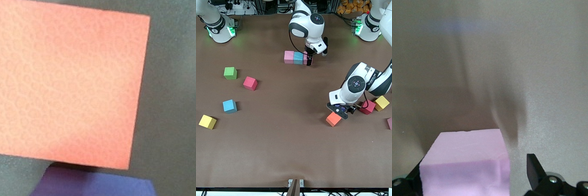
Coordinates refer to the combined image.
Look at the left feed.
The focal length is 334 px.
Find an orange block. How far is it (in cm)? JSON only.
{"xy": [63, 91], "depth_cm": 12.9}
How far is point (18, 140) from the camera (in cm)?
13.3
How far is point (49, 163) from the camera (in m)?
0.199
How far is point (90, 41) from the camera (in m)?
0.125
